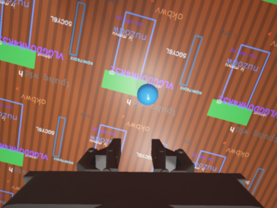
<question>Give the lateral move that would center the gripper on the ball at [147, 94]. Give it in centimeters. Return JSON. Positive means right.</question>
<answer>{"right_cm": 2.0}</answer>
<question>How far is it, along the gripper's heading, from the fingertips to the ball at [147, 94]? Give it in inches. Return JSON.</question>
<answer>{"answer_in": 5.0}</answer>
